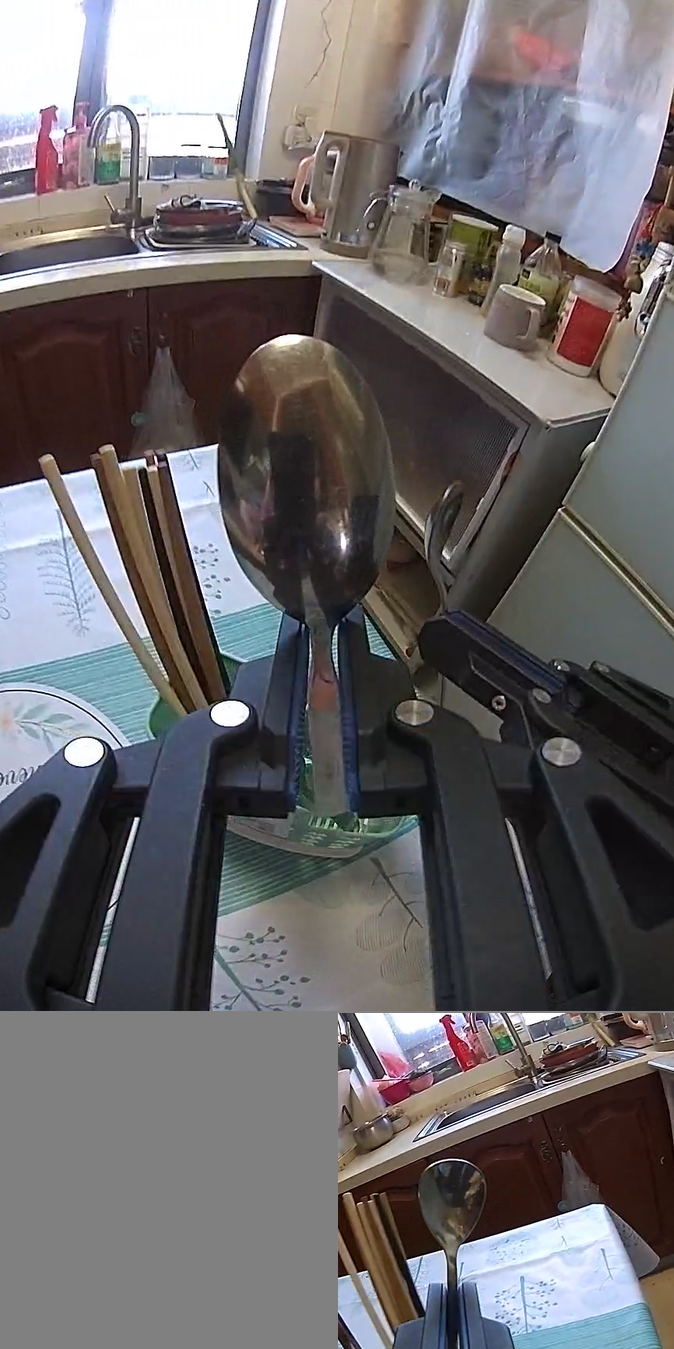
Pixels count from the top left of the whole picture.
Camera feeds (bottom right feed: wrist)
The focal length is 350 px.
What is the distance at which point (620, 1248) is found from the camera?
1.425ft

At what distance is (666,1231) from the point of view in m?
1.093

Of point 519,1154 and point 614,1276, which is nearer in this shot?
point 614,1276

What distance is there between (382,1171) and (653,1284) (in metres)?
1.005

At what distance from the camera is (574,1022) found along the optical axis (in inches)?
54.19

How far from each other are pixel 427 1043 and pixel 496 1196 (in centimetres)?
93.0

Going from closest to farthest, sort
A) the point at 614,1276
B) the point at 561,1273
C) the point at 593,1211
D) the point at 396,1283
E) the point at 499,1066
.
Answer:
the point at 396,1283 → the point at 614,1276 → the point at 561,1273 → the point at 593,1211 → the point at 499,1066

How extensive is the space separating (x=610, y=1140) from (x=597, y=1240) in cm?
57.1

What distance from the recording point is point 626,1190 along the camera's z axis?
40.69 inches

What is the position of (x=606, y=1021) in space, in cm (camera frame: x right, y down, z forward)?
(41.2, -62.1, 121.0)

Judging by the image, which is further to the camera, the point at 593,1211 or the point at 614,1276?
the point at 593,1211

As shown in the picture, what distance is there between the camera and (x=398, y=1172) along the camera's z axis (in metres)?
1.003

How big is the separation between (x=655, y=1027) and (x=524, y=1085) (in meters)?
0.541

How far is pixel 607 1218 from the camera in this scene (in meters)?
0.507

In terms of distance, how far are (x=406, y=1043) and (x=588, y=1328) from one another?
156.6cm

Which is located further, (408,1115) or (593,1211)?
(408,1115)

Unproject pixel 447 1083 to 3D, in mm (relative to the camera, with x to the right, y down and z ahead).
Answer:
(-243, -423, 1437)

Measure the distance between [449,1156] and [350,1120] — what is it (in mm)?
609

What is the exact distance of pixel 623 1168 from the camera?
100.6 centimetres

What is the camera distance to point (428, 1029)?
150.7 cm

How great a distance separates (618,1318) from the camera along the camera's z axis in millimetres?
333

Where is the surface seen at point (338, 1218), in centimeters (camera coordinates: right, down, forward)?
(-53.6, 11.7, 101.4)

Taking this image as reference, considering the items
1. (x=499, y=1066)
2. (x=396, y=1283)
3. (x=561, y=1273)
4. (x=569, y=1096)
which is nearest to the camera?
(x=396, y=1283)
